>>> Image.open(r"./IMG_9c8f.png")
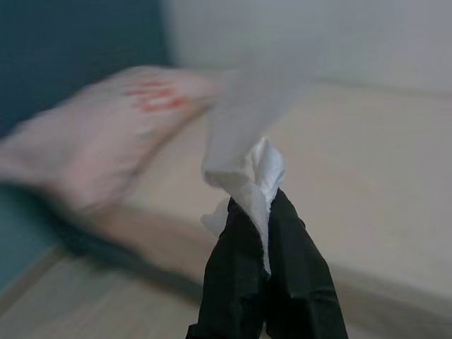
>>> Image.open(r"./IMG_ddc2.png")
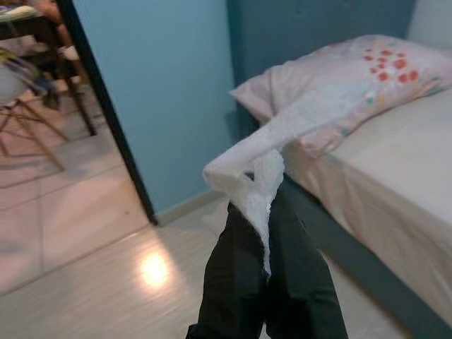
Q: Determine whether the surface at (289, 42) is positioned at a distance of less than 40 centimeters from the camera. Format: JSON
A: {"estimate": false}
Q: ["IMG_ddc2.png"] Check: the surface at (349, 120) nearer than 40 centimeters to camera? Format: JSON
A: {"estimate": false}
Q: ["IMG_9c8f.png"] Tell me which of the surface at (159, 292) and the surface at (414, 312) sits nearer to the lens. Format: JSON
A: {"estimate": "surface at (414, 312)"}
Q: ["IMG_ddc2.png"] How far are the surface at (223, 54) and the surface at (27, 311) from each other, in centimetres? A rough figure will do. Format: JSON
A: {"estimate_cm": 109}
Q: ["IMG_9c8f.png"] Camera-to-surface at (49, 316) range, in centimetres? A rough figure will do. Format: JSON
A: {"estimate_cm": 90}
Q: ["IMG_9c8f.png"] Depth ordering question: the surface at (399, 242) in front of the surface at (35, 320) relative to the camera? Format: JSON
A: {"estimate": true}
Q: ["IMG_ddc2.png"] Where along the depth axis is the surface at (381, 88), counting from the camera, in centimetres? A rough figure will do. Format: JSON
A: {"estimate_cm": 78}
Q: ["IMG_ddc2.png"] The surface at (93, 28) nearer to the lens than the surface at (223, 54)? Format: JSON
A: {"estimate": true}
